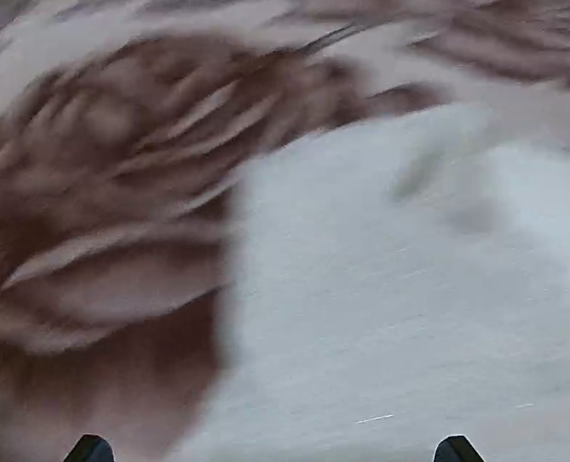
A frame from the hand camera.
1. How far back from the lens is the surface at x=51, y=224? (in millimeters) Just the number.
316
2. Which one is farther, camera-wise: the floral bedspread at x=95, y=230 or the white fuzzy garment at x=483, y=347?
floral bedspread
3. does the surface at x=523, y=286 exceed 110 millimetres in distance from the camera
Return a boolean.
true
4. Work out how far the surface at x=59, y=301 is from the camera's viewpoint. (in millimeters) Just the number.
275
